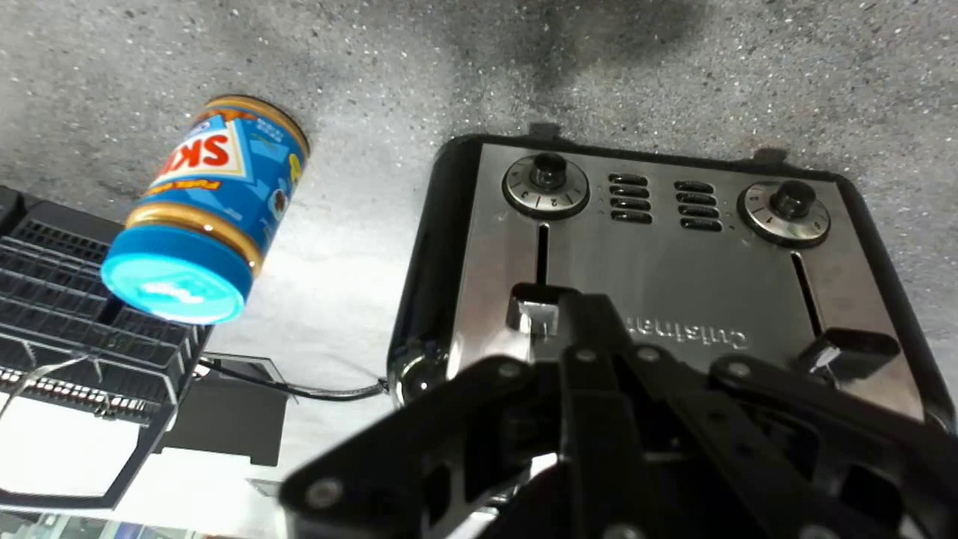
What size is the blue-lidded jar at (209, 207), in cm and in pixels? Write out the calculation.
Actual size ≈ 14.5 cm
Endpoints: (158, 315), (261, 101)
Size in pixels = √((261 - 158)² + (315 - 101)²) = 237 px
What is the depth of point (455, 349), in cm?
26.8
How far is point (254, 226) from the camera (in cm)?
31.7
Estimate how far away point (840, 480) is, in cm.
10.4
